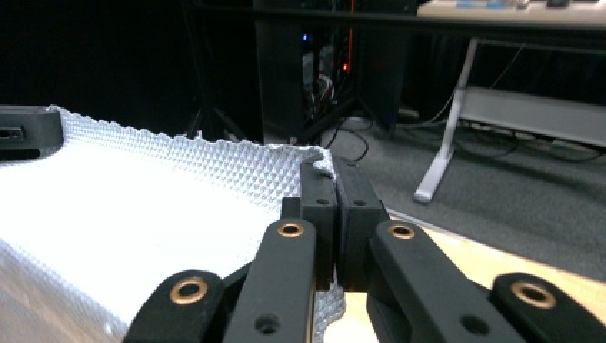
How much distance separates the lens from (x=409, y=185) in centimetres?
141.6

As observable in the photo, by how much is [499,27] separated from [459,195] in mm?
795

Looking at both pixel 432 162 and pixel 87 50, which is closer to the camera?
pixel 87 50

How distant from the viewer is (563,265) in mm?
1039

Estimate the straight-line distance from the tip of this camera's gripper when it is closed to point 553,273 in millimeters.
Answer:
329

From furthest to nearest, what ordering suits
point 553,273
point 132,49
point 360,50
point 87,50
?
1. point 360,50
2. point 132,49
3. point 87,50
4. point 553,273

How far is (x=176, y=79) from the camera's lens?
133.4cm

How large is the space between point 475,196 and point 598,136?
47.6 centimetres

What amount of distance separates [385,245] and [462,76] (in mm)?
1445

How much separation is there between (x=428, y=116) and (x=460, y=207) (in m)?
0.750

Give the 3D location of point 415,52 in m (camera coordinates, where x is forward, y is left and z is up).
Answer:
(1.719, -0.626, 0.662)

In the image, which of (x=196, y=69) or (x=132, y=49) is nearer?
(x=132, y=49)

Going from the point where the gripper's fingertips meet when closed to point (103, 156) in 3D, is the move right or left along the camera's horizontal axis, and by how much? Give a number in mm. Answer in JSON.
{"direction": "left", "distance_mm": 144}

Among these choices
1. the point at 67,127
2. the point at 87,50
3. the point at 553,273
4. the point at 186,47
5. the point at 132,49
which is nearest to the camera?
the point at 67,127

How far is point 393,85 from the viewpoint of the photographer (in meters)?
1.389

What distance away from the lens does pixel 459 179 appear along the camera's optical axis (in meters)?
1.429

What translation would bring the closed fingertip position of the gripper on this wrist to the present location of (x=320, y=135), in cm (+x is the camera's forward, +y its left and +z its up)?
(165.7, -9.6, 21.2)

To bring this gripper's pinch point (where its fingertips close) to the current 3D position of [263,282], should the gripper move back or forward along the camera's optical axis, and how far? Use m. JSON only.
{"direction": "back", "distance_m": 0.054}

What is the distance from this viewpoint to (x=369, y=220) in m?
0.080

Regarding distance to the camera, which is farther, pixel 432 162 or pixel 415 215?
pixel 432 162

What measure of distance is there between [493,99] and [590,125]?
33.9 centimetres

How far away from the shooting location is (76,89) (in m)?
1.035

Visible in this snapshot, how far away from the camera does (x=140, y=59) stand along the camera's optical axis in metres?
1.185

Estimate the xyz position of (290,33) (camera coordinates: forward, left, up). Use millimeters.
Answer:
(1344, 50, 597)

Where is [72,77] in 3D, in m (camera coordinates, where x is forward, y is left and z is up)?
(1.016, 0.760, 0.308)

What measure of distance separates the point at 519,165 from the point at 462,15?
0.972 m

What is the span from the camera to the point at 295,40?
1356mm
